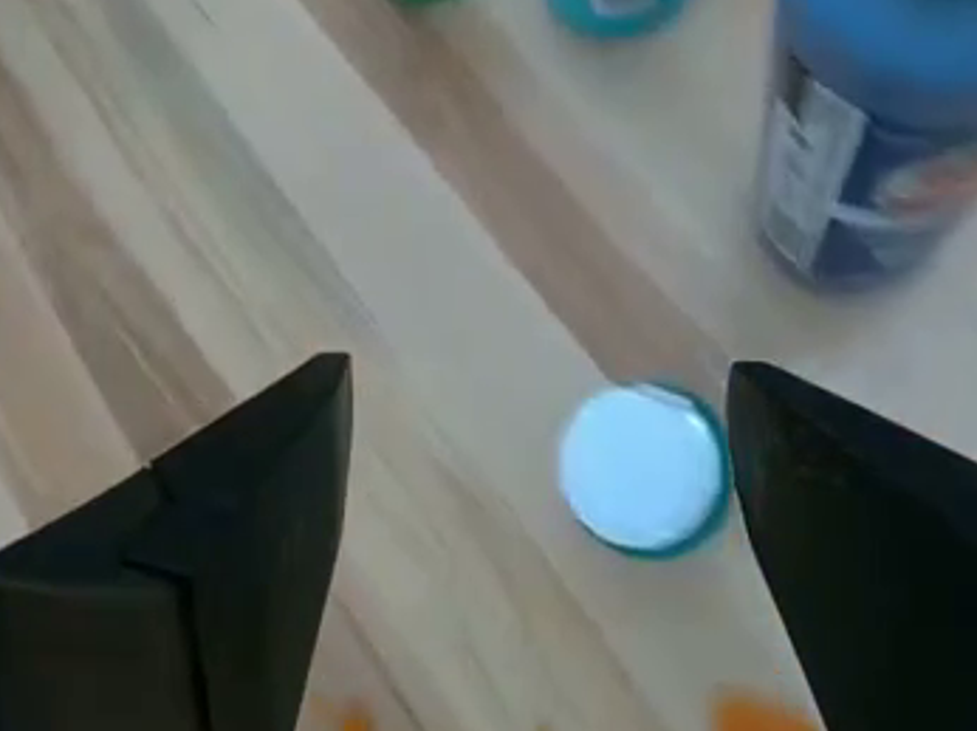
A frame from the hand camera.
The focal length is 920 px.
A vertical partition drawn in the image halfway between the big blue bottle at x=955, y=38 and the small white-capped bottle at x=645, y=472 splits the picture in two. Which part holds the small white-capped bottle at x=645, y=472: left or right?
Answer: left
From the camera's view, which side of the big blue bottle at x=955, y=38 faces away from the small white-capped bottle at x=645, y=472, left or right, so a sideways reach there won't hit the small white-capped bottle at x=645, y=472?
Answer: right
A horizontal line sweeps up the photo from the bottom edge. Which of the big blue bottle at x=955, y=38 or the small white-capped bottle at x=645, y=472 does it touch first?
Answer: the small white-capped bottle
When a scanner sweeps this picture from top to bottom, does it reach the big blue bottle at x=955, y=38 later than the small white-capped bottle at x=645, y=472?
Answer: no
